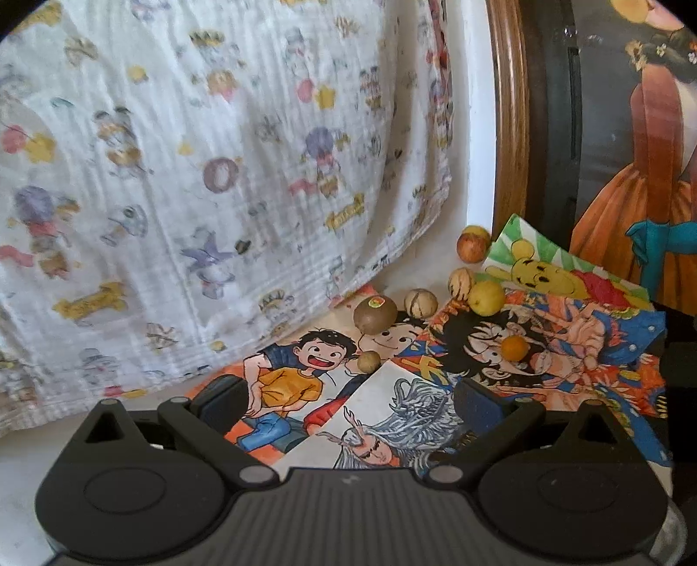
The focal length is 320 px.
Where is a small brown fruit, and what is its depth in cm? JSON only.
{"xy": [369, 361], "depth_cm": 37.4}
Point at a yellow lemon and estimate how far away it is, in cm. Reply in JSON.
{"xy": [486, 297], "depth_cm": 45.1}
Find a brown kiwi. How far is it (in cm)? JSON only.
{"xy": [374, 314], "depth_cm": 42.9}
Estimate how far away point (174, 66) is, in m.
0.199
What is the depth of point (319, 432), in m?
0.305
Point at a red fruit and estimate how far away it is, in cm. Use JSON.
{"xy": [472, 248], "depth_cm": 61.6}
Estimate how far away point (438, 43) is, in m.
0.450
